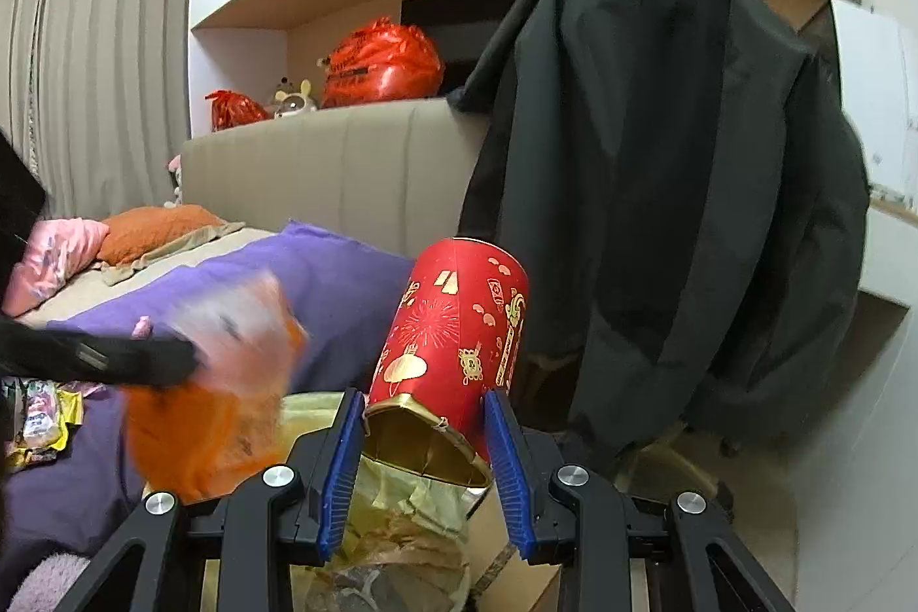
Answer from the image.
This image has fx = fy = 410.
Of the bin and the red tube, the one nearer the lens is the red tube.
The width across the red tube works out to 44 mm.
